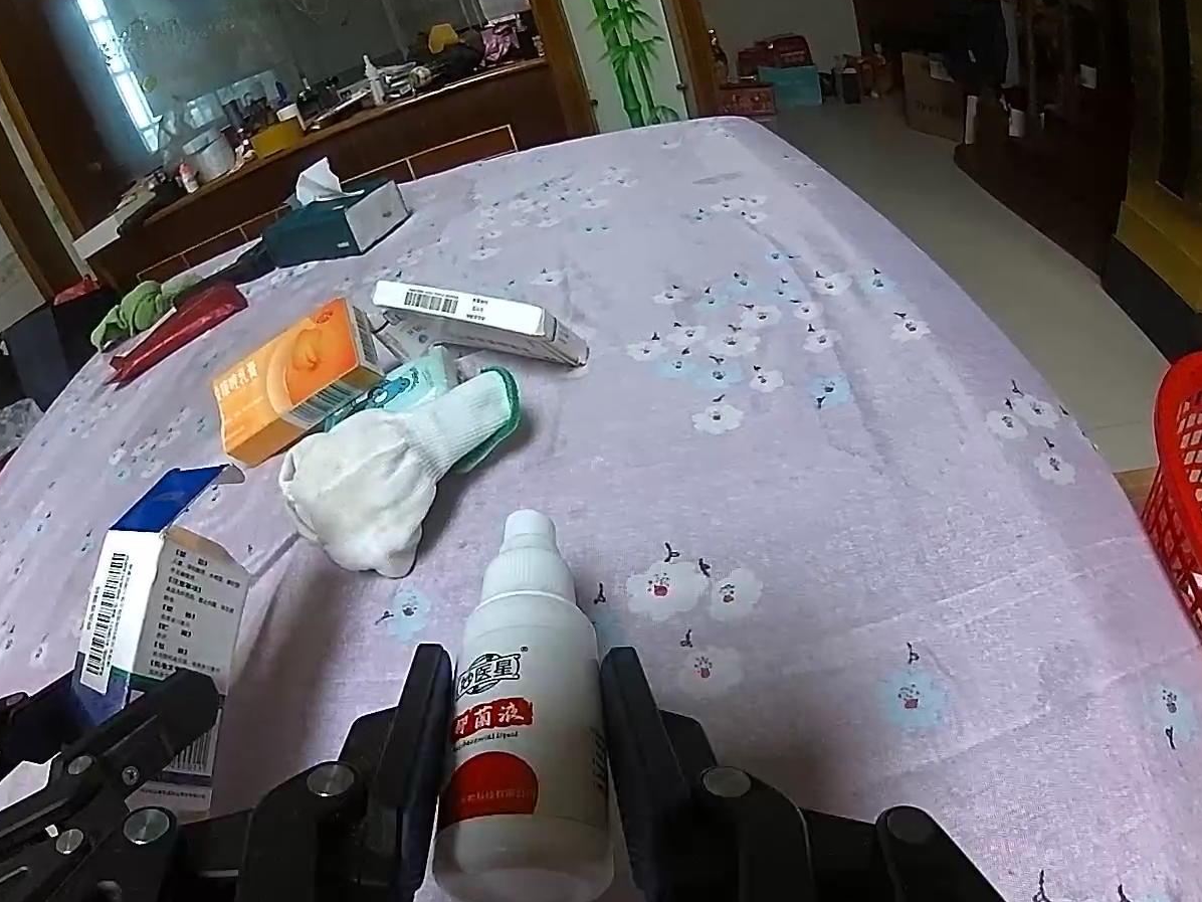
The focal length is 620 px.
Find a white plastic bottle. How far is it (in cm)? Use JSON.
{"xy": [523, 814], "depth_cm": 8.6}
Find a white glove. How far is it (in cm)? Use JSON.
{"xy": [361, 483], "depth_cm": 23.0}
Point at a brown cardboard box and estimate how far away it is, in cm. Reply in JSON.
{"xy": [936, 106], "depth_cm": 224.8}
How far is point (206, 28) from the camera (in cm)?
98.3
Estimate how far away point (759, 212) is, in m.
0.395
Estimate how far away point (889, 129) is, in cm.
259.3
